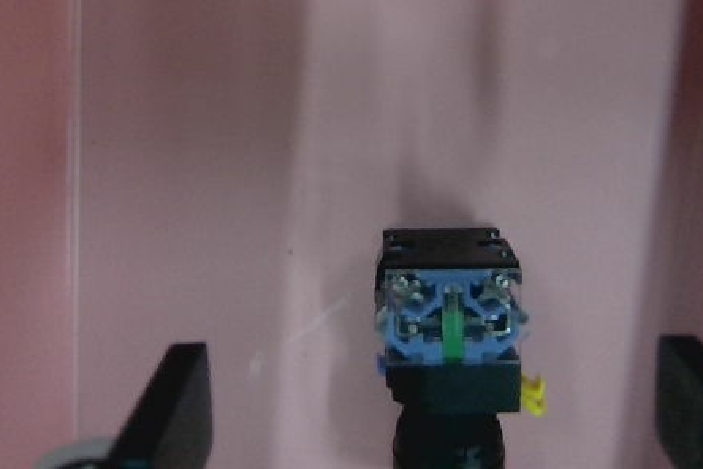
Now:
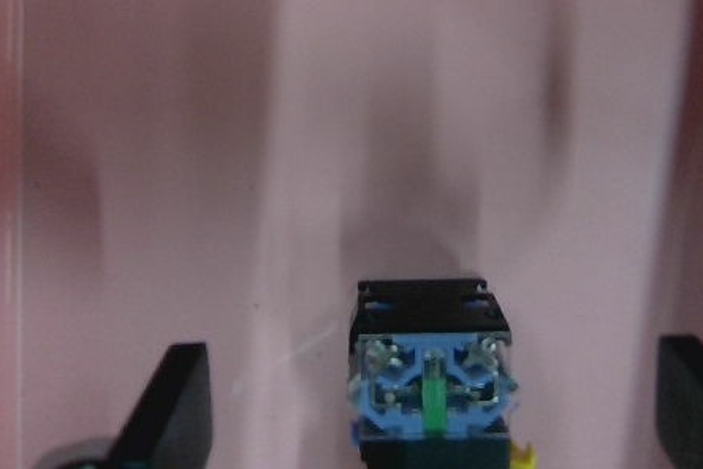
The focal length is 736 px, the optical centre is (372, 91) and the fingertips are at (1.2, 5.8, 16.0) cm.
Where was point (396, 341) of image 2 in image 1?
[418, 276]
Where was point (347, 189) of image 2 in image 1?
[374, 146]
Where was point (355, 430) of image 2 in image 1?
[381, 360]
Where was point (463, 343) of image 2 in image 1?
[479, 278]
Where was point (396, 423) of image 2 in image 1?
[418, 350]
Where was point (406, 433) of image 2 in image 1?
[427, 359]
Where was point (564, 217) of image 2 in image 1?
[570, 173]
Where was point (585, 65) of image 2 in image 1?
[589, 34]
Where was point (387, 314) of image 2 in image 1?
[410, 255]
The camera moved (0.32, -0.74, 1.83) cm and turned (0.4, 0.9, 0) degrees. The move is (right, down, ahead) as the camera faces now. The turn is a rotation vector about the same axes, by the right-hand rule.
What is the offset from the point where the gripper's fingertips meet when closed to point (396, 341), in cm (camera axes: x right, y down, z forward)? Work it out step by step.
In image 1: (418, 276)
Lens distortion: small
Corrected for the turn = (418, 276) rotated by (-0.4, -0.9, 0) degrees = (406, 281)
Parallax in y = 281 - 341 = -60 px
Pixels from centre = 281 - 91 = 190 px
Depth = (focal length * move down - pixels from centre * move ahead) / parallax = (736 * (-0.74) - 190 * 1.83) / (-60) = (-544.64 - 347.7) / (-60) = -892.34 / (-60) = 14.9 cm
Right of the camera = (x - centre x) * depth / focal length = (396 - 372) * 14.9 / 736 = 0.5 cm
Down from the camera = (y - centre y) * depth / focal length = (341 - 91) * 14.9 / 736 = 5.1 cm
Offset = (right, down, depth) - fingertips = (0.5, 5.1, 14.9) - (1.2, 5.8, 16.0) = (-0.7, -0.7, -1.1) cm
Between the fingers? yes
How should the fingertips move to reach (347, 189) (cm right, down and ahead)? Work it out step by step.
In image 1: (374, 146)
Lens distortion: small
Corrected for the turn = (374, 146) rotated by (-0.4, -0.9, 0) degrees = (362, 151)
Parallax in y = 151 - 189 = -38 px
Pixels from centre = 151 - 91 = 60 px
Depth = (focal length * move down - pixels from centre * move ahead) / parallax = (736 * (-0.74) - 60 * 1.83) / (-38) = (-544.64 - 109.8) / (-38) = -654.44 / (-38) = 17.2 cm
Right of the camera = (x - centre x) * depth / focal length = (347 - 372) * 17.2 / 736 = -0.6 cm
Down from the camera = (y - centre y) * depth / focal length = (189 - 91) * 17.2 / 736 = 2.3 cm
Offset = (right, down, depth) - fingertips = (-0.6, 2.3, 17.2) - (1.2, 5.8, 16.0) = (-1.8, -3.5, 1.2) cm
Between the fingers? no
